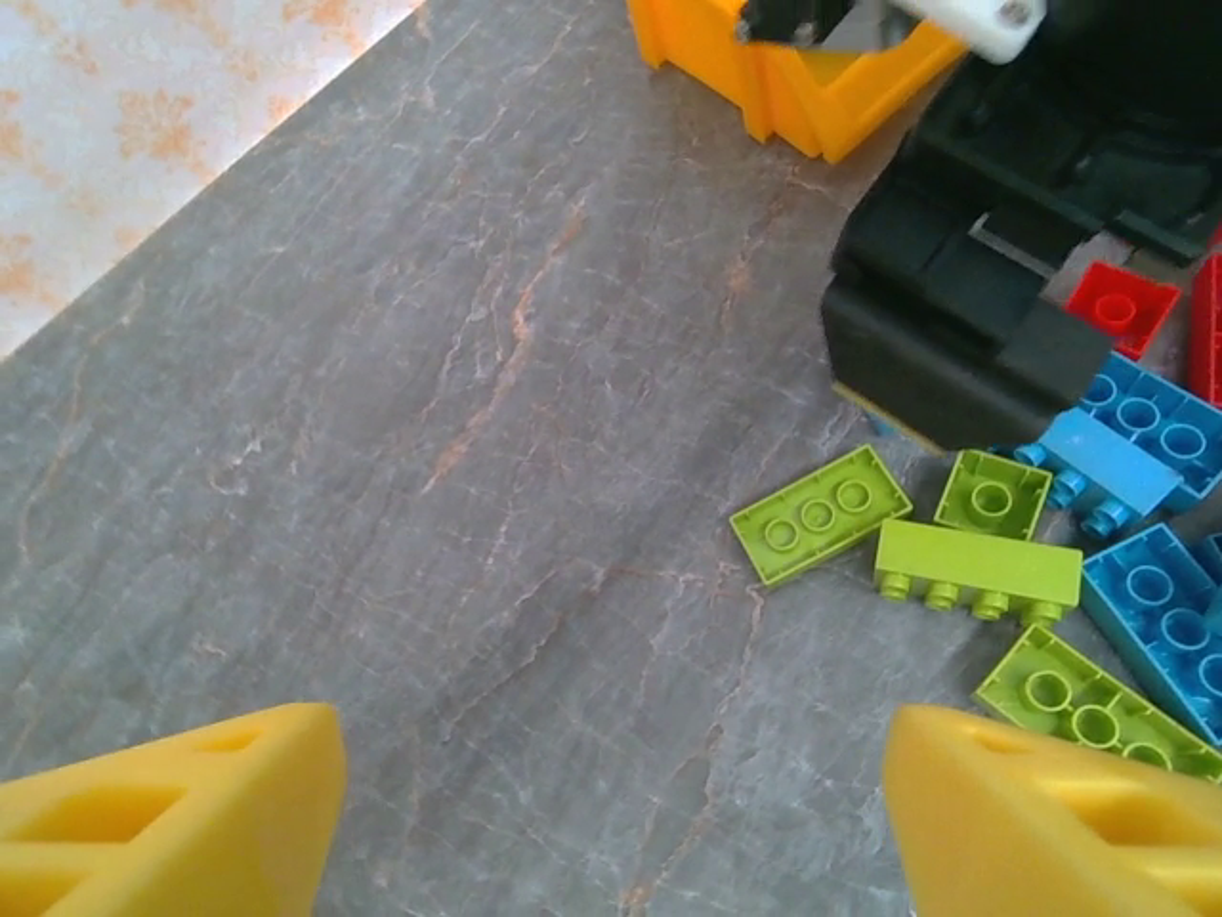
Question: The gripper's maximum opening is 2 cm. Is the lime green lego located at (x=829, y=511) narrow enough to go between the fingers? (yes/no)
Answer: No

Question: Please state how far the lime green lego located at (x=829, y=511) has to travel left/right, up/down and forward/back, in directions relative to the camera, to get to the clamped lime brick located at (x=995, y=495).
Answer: Right: 5.5 cm, then up: 0.7 cm, then back: 2.3 cm

